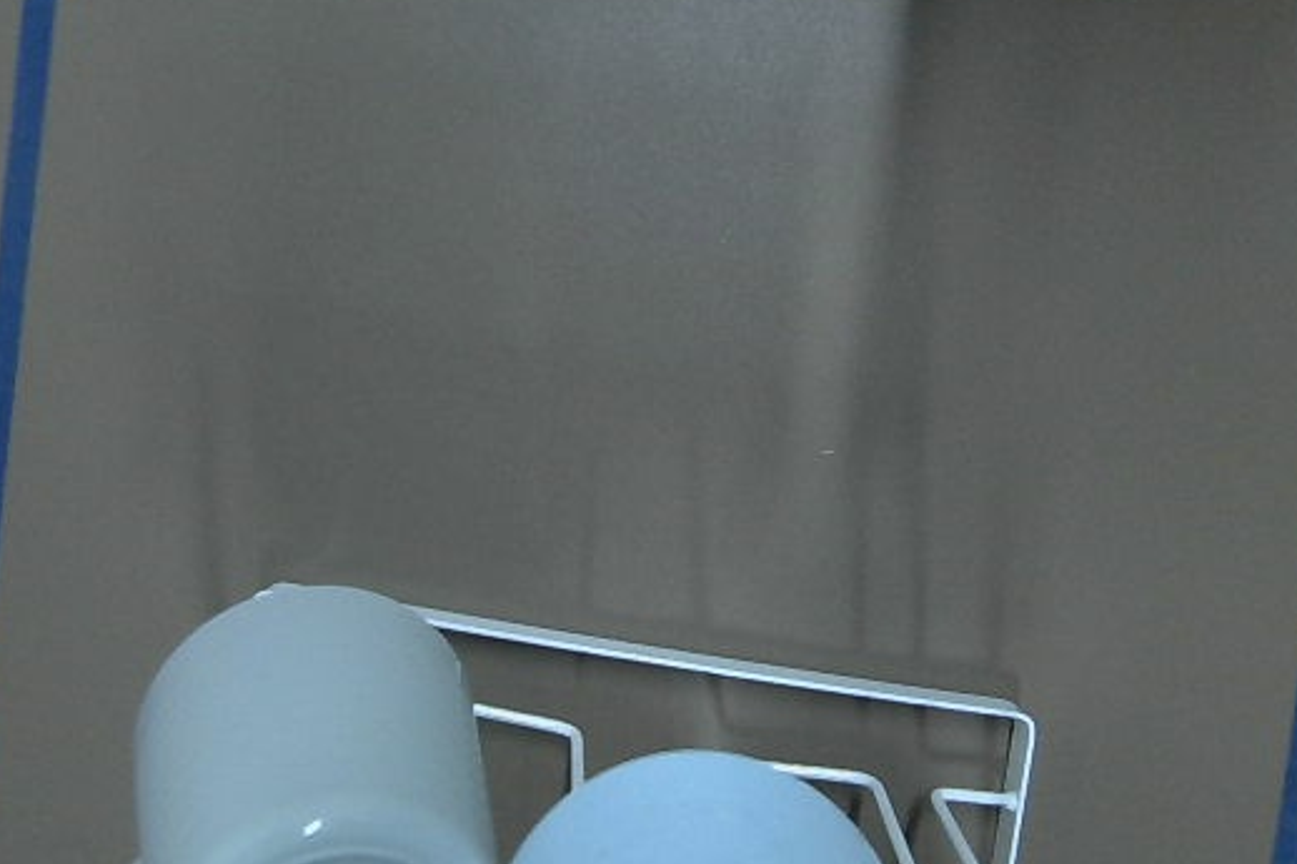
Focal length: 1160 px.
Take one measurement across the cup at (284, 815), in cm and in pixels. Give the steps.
Actual size ≈ 6.5 cm
Opposite edges: (138, 815), (489, 815)
Apparent size = 489 − 138 = 351 px
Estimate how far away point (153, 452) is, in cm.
34.7
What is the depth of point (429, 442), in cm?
34.4
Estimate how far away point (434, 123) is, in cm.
34.0
